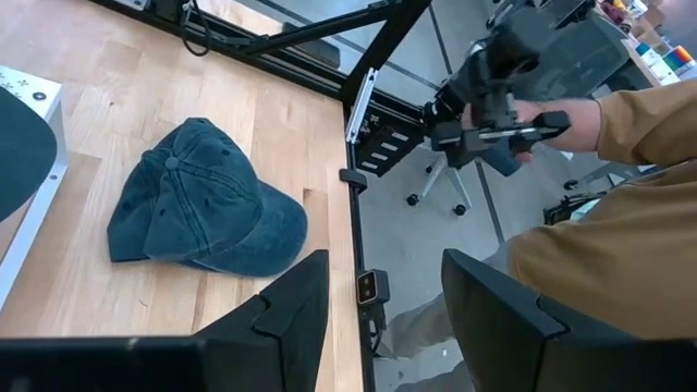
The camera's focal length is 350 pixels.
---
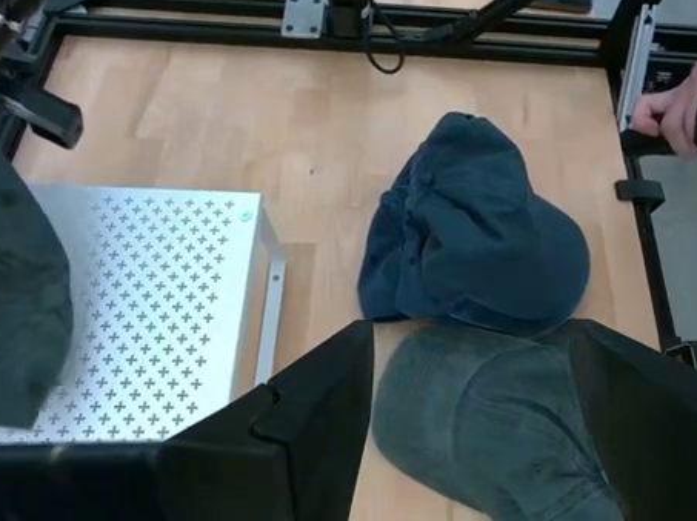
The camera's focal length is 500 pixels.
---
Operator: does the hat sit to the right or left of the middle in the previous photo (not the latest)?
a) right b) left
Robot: b
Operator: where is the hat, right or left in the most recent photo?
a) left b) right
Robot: b
